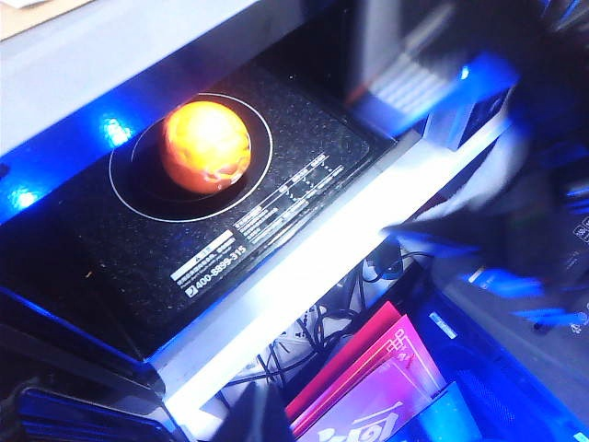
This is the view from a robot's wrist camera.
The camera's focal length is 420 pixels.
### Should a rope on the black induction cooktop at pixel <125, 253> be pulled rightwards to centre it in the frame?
yes

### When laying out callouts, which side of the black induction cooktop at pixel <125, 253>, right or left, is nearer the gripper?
right

